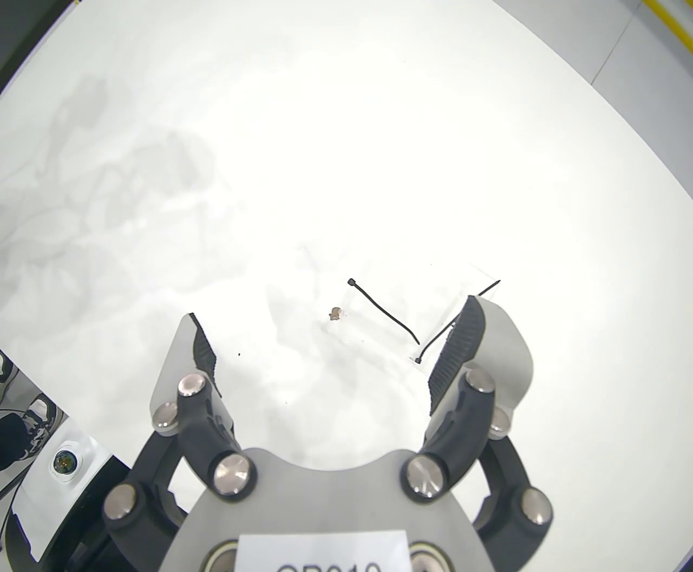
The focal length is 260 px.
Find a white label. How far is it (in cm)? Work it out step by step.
Pixel: (383, 551)
Opposite edges: (237, 551), (409, 551)
Size in the image = 409 - 237 = 172 px
Actual size ≈ 3.2 cm
Distance from the camera = focal length · actual size / size in the image = 260 · 3.2 / 172 = 4.8 cm
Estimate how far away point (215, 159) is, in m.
0.246
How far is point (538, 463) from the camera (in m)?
0.245
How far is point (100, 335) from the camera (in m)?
0.237
